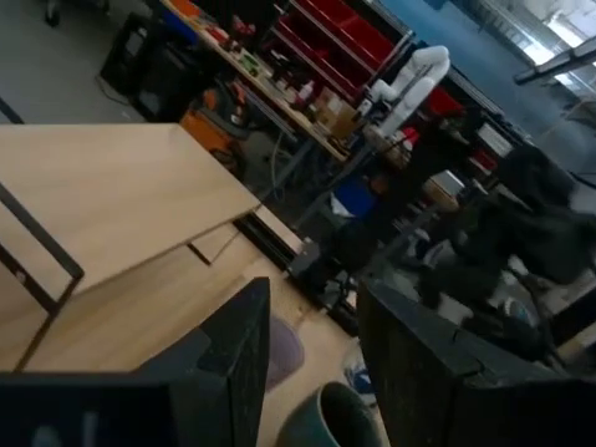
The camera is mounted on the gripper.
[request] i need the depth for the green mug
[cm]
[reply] 43.2 cm
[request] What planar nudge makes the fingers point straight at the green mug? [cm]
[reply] Right 3.0 cm; down 29.5 cm
